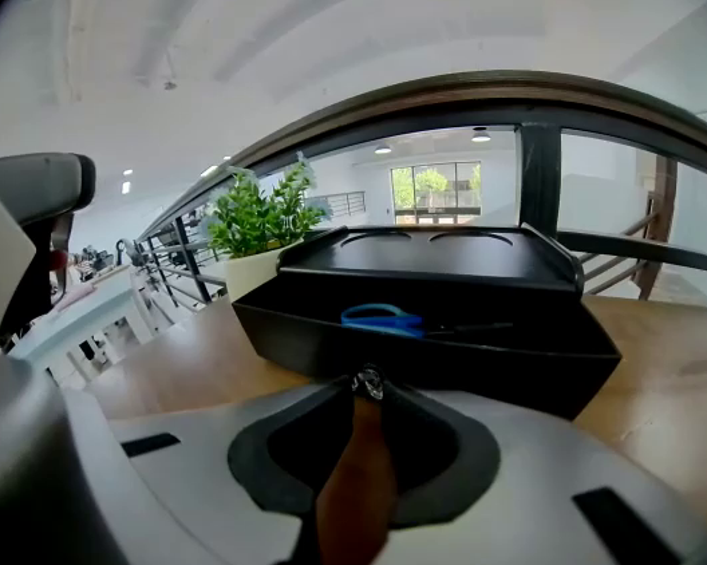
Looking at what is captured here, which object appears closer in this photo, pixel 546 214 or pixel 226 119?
pixel 546 214

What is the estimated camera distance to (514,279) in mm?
119

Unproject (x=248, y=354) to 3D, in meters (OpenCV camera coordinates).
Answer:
(-0.116, 0.080, 0.204)

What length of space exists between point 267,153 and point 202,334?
0.412m

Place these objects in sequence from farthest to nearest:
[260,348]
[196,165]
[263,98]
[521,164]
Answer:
[196,165]
[263,98]
[521,164]
[260,348]

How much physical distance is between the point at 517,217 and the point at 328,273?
303 millimetres

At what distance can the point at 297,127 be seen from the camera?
34.4cm

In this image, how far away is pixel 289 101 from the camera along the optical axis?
12.917ft

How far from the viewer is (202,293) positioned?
1210 millimetres

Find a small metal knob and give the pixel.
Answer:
[366,383]

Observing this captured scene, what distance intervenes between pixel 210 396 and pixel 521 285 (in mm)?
277

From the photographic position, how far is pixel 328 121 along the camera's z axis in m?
0.309

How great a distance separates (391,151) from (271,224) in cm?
728.0

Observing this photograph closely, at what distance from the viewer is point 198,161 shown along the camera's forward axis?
4.465 metres

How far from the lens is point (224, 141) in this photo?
4.255 meters

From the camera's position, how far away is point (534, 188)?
20.9 centimetres

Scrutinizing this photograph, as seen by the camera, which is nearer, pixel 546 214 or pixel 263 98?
pixel 546 214

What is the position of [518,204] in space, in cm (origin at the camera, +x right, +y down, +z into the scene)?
(25.1, -11.8, 23.7)
